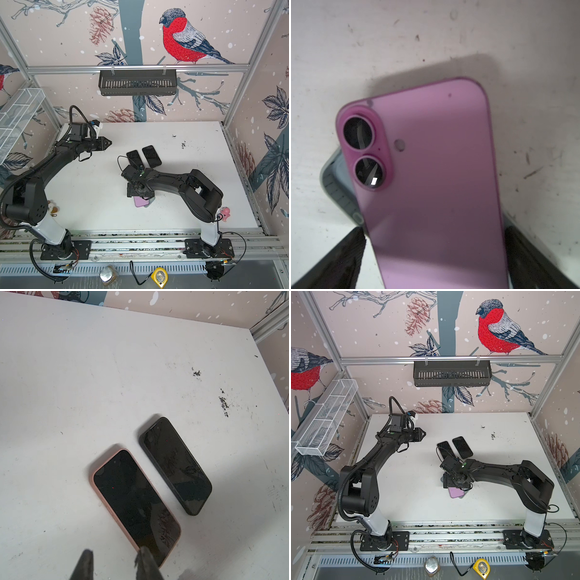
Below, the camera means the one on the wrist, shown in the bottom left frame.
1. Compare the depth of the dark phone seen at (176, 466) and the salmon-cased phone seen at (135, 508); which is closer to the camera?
The salmon-cased phone.
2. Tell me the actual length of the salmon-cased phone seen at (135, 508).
14.6 cm.
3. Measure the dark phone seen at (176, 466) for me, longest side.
15.0 cm.
